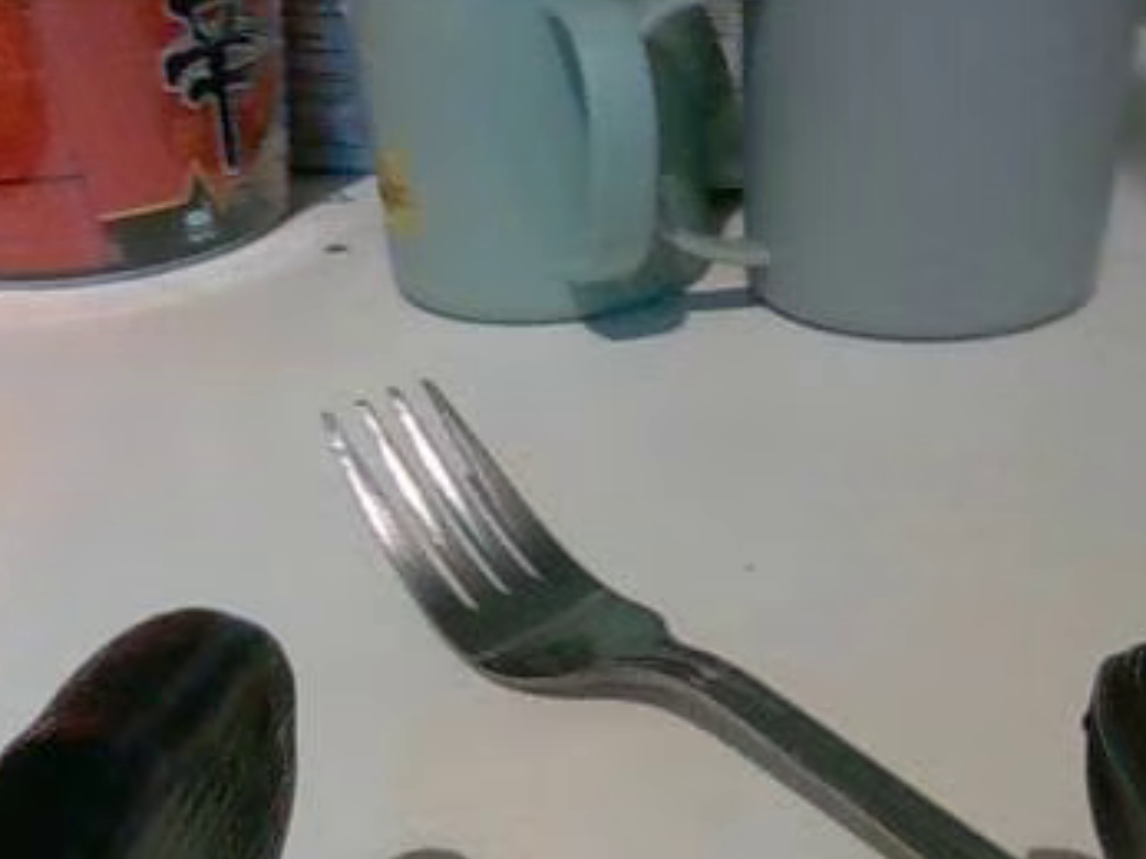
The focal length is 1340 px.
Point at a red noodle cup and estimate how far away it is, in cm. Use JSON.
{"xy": [67, 71], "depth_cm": 32.5}
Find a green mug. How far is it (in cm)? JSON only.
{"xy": [523, 110], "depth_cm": 27.6}
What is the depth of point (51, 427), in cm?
27.6
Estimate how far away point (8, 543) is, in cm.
23.3
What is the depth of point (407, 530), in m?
0.226
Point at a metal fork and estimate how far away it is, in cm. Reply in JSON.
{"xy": [530, 616], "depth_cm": 19.9}
